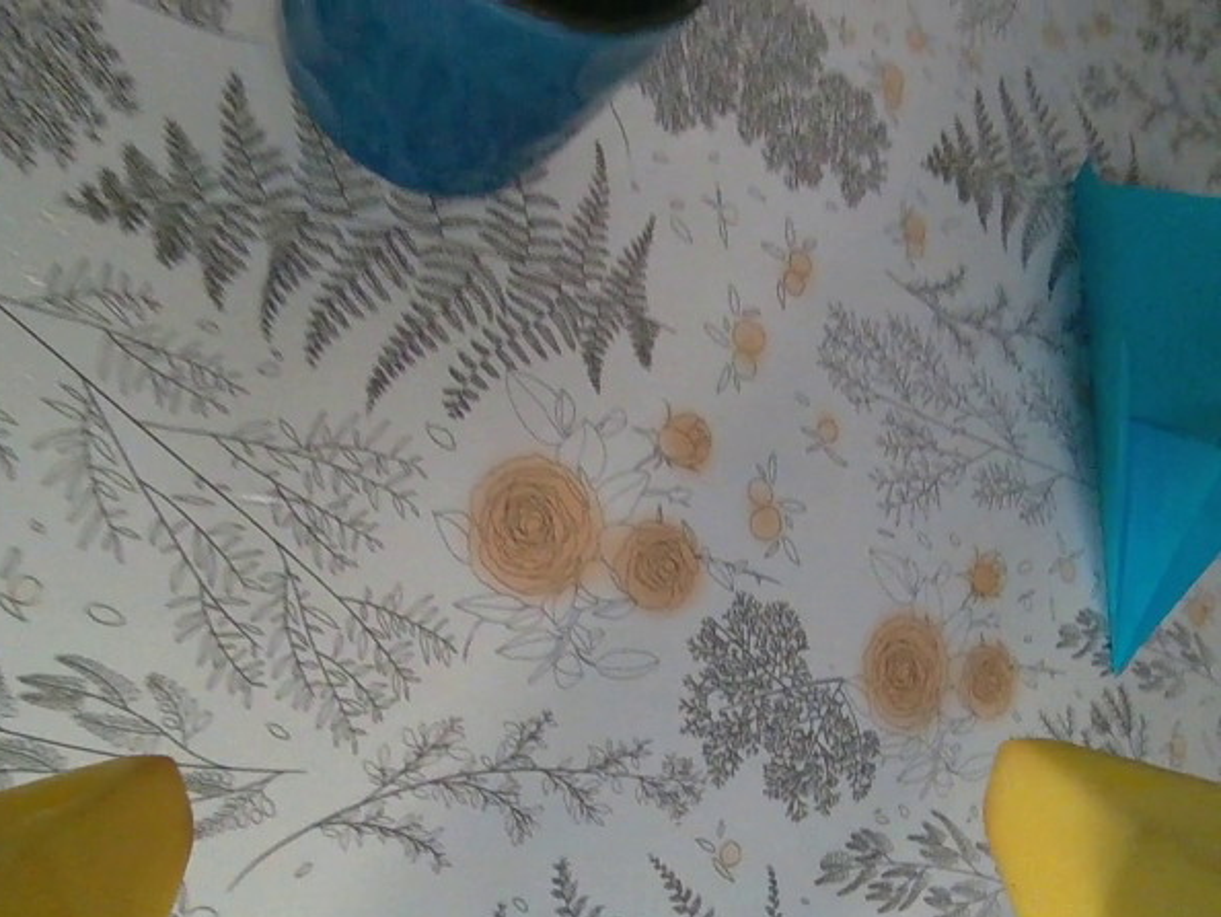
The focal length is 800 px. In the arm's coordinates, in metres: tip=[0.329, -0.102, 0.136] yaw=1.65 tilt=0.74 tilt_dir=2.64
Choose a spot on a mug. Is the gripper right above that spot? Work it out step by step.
Mug: pixel (463, 85)
Going straight down, the gripper lands at: (367, 697)
Error right in the image ≈ 0.004 m
Error up in the image ≈ 0.132 m
Image right, in the arm's axes = (cos(yaw), sin(yaw)) = (cos(1.65), sin(1.65)) = (-0.079, 0.997)
Image up, in the arm's axes = (-sin(yaw), cos(yaw)) = (-0.997, -0.079)
Move = error right × image right + error up × image up = 0.004 × (-0.079, 0.997) + 0.132 × (-0.997, -0.079) = (-0.132, -0.006) m
New position = tip + move = (0.329, -0.102) + (-0.132, -0.006) = (0.197, -0.108) m
Length of the move = √((-0.132)² + (-0.006)²) = 0.132 m
Lined up (within 0.02 m)? 0.132 ≥ 0.02, so no
